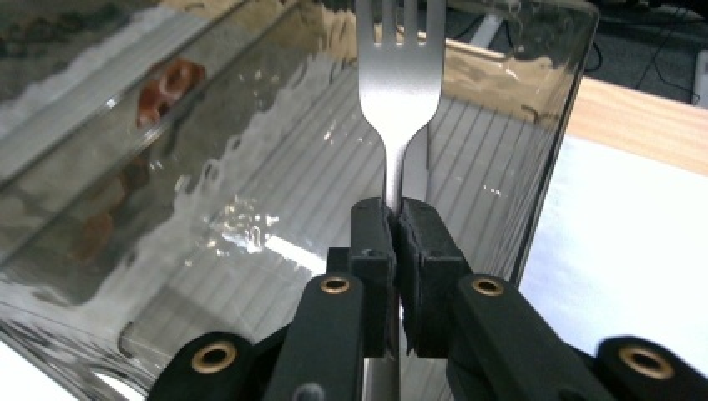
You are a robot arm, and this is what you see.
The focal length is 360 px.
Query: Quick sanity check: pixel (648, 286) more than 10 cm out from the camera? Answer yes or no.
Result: Yes
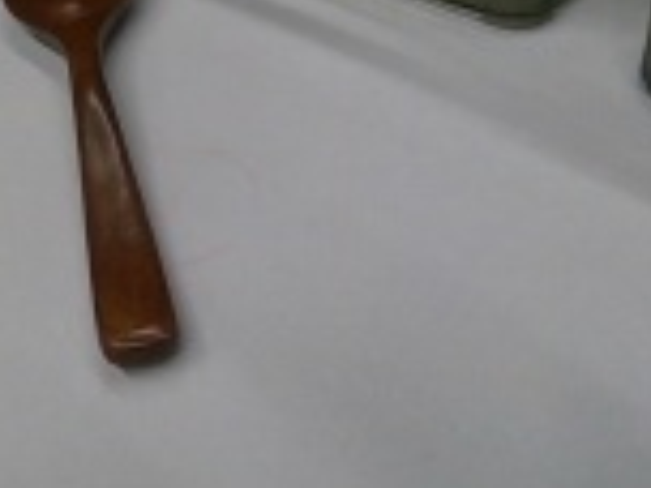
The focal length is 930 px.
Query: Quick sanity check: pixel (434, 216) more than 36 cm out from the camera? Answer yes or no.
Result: No
